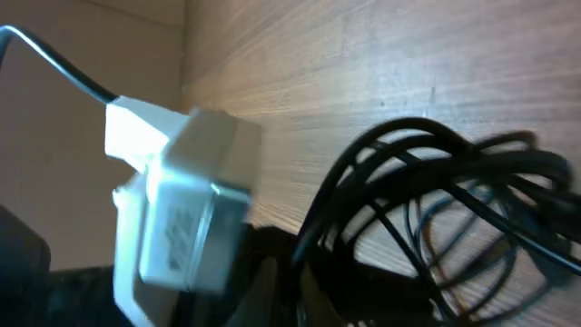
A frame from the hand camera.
[INFO] the surface at 29,52/the surface at 284,222 closer to camera: the surface at 284,222
[INFO] camera-nearest of the surface at 400,62 and the surface at 52,136: the surface at 400,62
[INFO] the surface at 29,52 to the surface at 284,222 straight line: 65 cm
[INFO] depth of the surface at 185,309: 10 cm
[INFO] the surface at 60,18 or the surface at 36,279 farther away: the surface at 60,18
[INFO] measured distance the surface at 52,136 to the surface at 60,18: 26 cm
